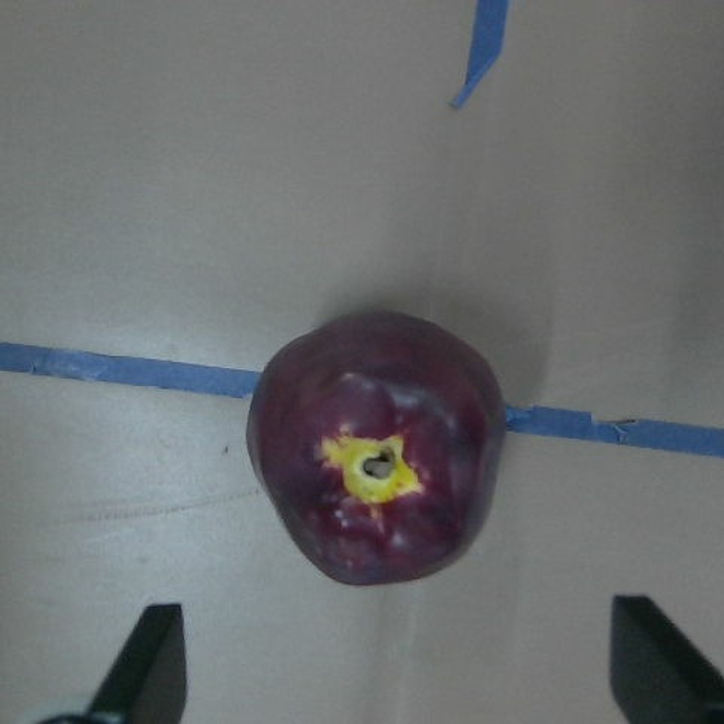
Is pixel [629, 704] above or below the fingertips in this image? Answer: below
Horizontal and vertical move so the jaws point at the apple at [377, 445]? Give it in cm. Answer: left 0.3 cm; up 3.6 cm
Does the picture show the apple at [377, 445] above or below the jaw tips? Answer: above
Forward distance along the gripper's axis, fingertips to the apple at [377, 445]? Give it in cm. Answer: 1.6 cm
